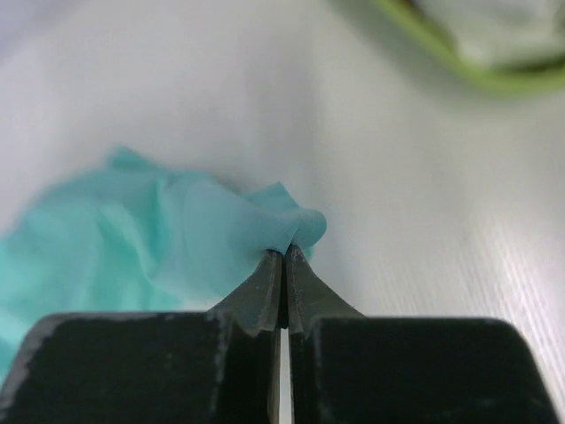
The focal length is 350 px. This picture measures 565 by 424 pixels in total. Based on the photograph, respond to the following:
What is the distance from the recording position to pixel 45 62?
492 mm

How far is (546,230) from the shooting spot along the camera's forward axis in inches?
10.42

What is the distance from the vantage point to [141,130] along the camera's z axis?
1.377 feet

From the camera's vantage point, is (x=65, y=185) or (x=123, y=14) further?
(x=123, y=14)

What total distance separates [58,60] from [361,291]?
1.657 ft

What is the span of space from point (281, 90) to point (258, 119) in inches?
1.49

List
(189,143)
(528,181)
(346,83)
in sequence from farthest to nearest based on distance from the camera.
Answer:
(189,143) > (346,83) > (528,181)

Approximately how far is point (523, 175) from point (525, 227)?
4.1cm

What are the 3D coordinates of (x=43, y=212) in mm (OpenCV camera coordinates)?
(-243, 0, 352)

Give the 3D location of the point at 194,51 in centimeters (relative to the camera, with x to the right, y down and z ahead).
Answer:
(-10.1, -18.5, 40.0)

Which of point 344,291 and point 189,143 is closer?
point 344,291

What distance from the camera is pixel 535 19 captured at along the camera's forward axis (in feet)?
0.73

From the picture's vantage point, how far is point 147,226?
0.33 meters

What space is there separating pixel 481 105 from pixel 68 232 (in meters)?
0.40

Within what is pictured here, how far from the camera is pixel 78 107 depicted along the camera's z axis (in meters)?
0.46

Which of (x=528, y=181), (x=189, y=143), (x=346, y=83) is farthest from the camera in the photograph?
(x=189, y=143)

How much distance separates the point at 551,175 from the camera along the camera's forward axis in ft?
0.88

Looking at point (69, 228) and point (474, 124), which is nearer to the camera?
point (474, 124)

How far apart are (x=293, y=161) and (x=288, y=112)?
51mm

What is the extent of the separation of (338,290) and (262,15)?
297mm

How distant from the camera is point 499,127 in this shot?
0.28 m

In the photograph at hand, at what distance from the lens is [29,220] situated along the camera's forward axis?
1.163ft

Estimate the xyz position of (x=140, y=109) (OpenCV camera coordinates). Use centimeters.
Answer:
(-17.2, -12.4, 42.3)
